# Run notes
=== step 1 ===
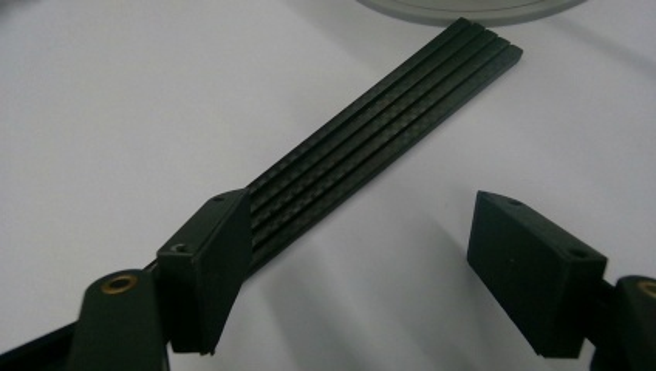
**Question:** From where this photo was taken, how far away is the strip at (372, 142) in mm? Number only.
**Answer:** 127

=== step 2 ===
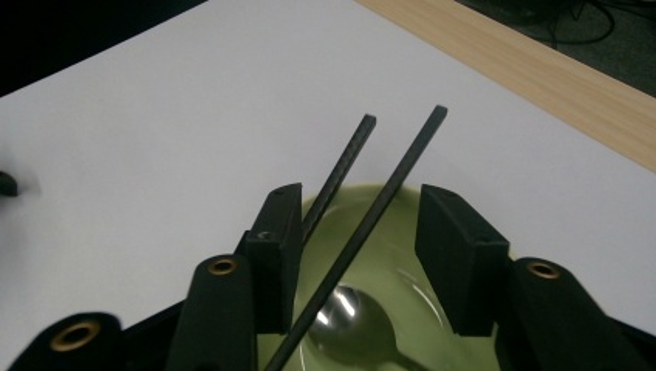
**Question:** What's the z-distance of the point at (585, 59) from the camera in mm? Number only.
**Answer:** 1227

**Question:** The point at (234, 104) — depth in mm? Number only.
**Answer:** 288

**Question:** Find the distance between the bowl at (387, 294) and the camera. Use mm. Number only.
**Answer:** 179

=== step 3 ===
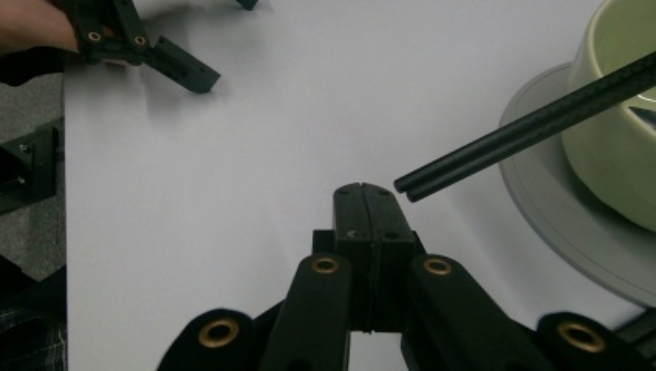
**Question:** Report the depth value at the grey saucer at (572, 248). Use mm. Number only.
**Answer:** 152

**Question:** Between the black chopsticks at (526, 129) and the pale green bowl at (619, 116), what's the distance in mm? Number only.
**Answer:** 38

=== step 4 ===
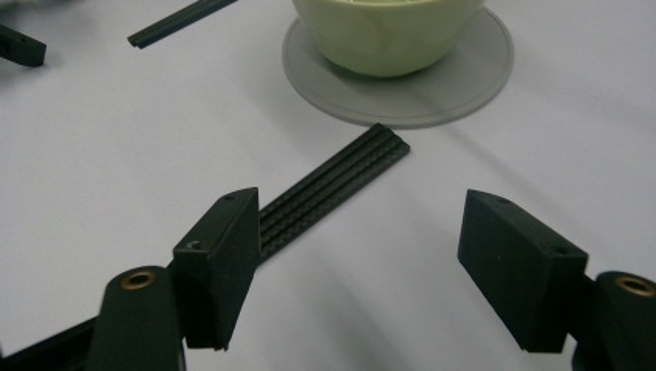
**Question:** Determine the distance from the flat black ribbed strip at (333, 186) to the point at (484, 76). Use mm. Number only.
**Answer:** 125

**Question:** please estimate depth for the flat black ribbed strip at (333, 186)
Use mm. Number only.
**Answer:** 179

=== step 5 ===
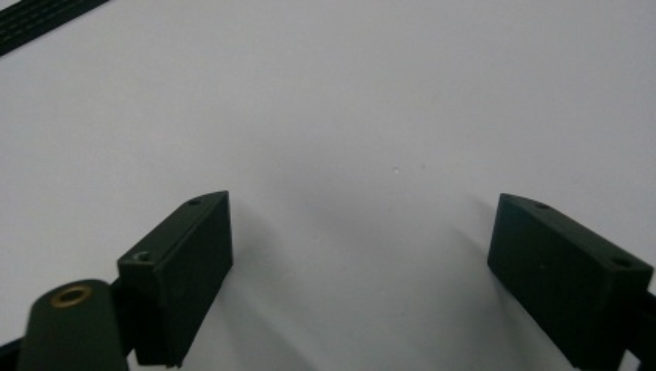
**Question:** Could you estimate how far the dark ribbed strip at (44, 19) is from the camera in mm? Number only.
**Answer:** 151

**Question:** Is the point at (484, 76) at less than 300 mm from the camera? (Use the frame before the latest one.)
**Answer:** yes

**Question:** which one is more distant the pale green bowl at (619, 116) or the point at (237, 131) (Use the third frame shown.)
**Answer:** point at (237, 131)

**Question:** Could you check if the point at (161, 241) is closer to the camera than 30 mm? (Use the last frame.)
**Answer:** no

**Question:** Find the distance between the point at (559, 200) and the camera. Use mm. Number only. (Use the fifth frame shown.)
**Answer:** 115

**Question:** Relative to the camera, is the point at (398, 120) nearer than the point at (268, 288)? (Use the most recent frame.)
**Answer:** no

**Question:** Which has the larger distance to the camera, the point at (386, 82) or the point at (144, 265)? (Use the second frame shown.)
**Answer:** point at (386, 82)

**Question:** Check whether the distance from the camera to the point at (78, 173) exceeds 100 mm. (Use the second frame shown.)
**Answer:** yes

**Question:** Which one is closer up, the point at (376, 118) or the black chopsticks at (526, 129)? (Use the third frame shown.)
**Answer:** black chopsticks at (526, 129)

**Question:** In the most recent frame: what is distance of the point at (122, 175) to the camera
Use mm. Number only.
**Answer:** 117

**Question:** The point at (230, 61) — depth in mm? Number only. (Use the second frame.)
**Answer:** 319

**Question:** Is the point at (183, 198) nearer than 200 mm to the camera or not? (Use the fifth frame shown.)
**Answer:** yes

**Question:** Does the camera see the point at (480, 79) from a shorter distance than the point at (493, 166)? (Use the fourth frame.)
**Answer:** no

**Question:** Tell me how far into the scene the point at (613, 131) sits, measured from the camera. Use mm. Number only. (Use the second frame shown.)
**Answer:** 269

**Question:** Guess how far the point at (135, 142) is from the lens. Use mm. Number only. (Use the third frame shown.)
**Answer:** 214

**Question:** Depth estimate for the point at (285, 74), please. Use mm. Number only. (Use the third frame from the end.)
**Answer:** 233

